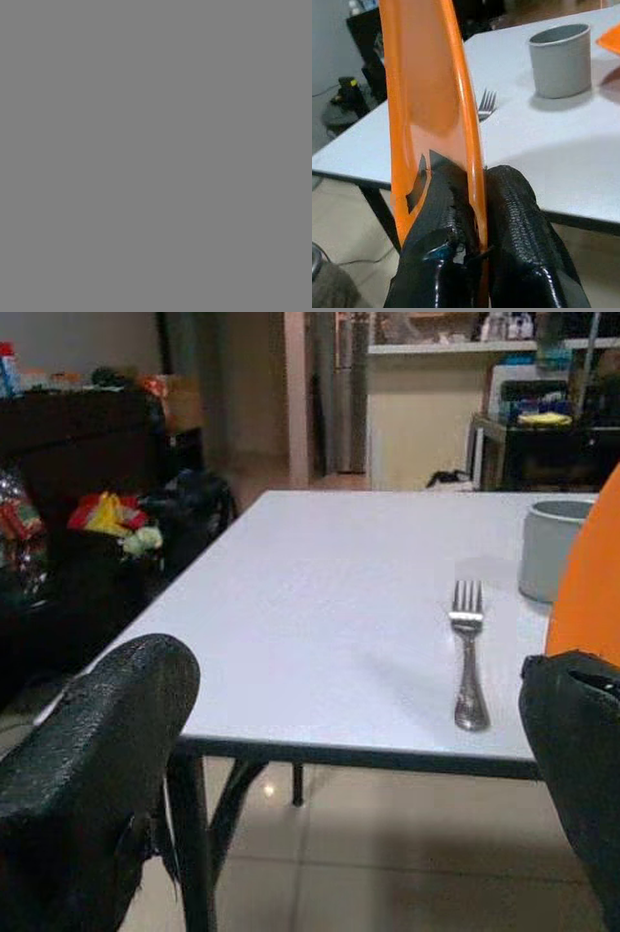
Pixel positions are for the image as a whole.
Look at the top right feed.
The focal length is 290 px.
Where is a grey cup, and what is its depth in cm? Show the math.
Position in the image: (560, 59)
Edges: (533, 66), (590, 57)
Apparent size = sqrt((590 - 533)^2 + (66 - 57)^2) = 58 px
True size: about 7.7 cm
Depth = focal length * true size / apparent size = 290 * 7.7 / 58 = 38.5 cm
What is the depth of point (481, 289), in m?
0.07
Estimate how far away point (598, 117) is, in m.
0.36
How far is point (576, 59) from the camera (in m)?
0.39
